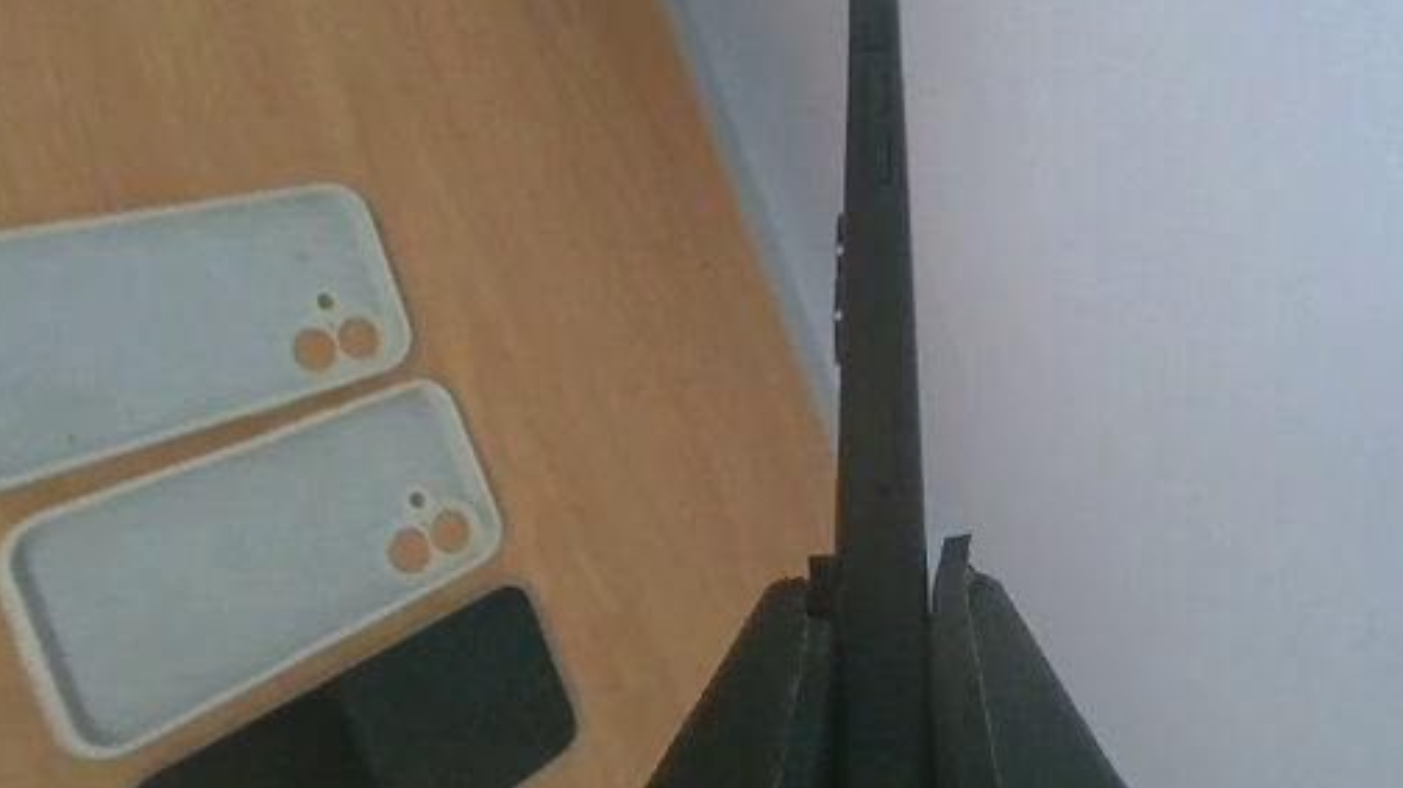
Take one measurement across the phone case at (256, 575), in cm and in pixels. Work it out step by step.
Real size: about 7.3 cm
Opposite edges: (208, 457), (291, 660)
Size in pixels = sqrt((291 - 208)^2 + (660 - 457)^2) = 219 px
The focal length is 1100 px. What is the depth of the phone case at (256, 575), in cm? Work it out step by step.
Distance from the camera = focal length * real size / size in pixels = 1100 * 7.3 / 219 = 36.7 cm
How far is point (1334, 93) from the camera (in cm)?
43.7
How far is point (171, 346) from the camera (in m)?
0.362
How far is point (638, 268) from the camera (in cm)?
53.2
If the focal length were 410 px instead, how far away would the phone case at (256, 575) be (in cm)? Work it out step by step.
Distance from the camera = focal length * real size / size in pixels = 410 * 7.3 / 219 = 13.7 cm
